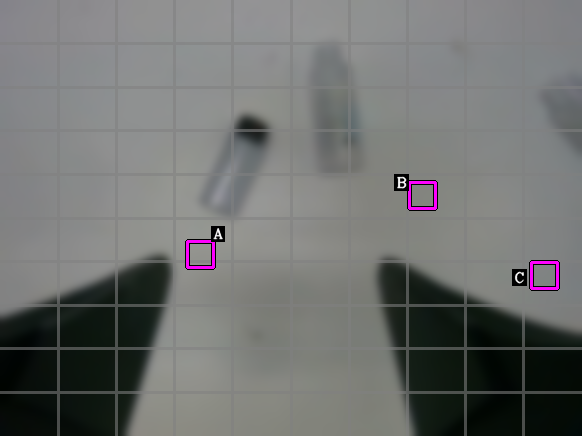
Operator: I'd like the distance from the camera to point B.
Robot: 35.3 centimetres or so.
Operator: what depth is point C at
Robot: Its depth is about 35.4 centimetres.
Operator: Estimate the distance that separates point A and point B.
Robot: Somewhere around 22.5 centimetres.
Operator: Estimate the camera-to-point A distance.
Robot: It's 34.0 centimetres away.
